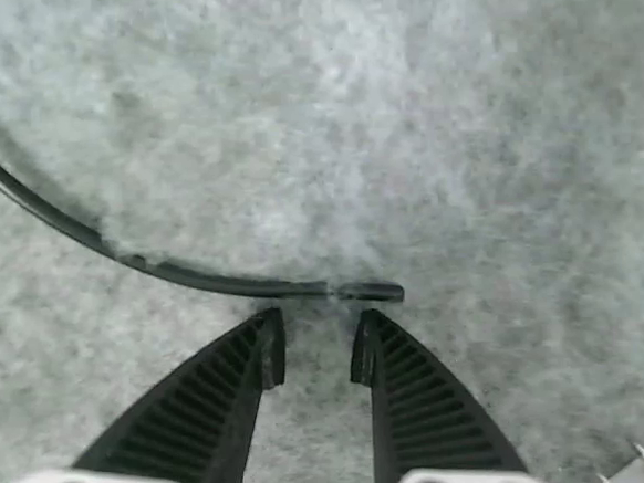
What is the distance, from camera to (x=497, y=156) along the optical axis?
121mm

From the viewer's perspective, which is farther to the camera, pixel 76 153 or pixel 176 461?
pixel 76 153

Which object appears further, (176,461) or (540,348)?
(540,348)

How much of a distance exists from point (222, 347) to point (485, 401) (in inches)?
3.08

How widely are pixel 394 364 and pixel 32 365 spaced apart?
88mm

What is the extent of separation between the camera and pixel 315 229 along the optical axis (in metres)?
0.125

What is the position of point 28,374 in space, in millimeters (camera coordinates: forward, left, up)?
(123, 73, -33)

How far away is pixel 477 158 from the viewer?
12.5cm

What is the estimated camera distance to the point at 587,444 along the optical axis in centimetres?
14.9

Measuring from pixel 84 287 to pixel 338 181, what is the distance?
67 millimetres

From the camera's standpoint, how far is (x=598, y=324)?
140 millimetres

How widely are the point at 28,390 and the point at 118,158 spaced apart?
63mm

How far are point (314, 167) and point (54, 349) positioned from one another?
78 mm

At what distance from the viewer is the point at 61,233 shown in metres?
0.117

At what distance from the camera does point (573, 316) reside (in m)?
0.139

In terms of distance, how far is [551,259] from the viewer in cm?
13.4

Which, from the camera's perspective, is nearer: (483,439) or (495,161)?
(483,439)

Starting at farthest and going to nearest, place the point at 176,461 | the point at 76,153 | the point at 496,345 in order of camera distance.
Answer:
the point at 496,345, the point at 76,153, the point at 176,461

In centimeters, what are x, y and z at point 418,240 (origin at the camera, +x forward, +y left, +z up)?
(12.9, -2.5, 0.0)

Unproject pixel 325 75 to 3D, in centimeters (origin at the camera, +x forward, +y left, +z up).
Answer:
(11.8, -0.1, 3.9)

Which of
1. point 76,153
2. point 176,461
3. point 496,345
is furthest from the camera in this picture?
point 496,345

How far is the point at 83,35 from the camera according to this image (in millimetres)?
109
